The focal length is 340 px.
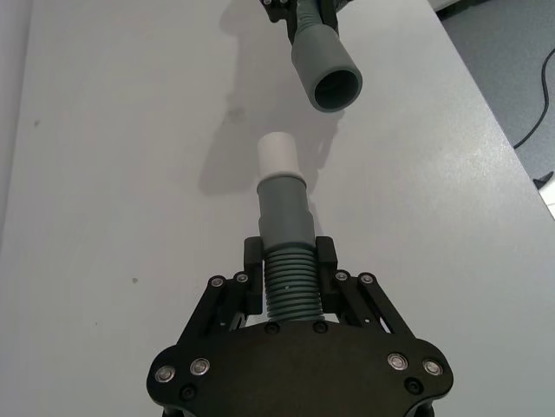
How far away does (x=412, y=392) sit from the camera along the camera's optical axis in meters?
0.090

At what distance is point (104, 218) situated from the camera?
324mm

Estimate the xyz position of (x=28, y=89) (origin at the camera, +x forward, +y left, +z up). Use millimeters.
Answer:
(417, 307, 148)

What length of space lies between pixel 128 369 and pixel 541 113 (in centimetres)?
116.3

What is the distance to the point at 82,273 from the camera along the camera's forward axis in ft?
1.010

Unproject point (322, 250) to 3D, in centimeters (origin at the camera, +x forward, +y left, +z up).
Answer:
(15.5, -2.1, -1.8)

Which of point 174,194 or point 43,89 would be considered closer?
point 174,194

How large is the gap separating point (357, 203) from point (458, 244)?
7.3cm

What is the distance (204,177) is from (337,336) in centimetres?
23.1

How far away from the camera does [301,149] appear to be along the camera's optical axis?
28.6cm

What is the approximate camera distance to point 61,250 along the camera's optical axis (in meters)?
0.323

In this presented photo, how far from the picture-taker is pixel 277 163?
0.173 meters

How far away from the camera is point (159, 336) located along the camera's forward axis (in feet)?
0.872

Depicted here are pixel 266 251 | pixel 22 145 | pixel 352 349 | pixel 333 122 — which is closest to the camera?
pixel 352 349

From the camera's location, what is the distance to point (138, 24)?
0.400 metres

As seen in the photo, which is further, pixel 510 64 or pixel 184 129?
pixel 510 64

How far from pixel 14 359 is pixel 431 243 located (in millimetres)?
352

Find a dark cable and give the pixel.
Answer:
[538, 122]
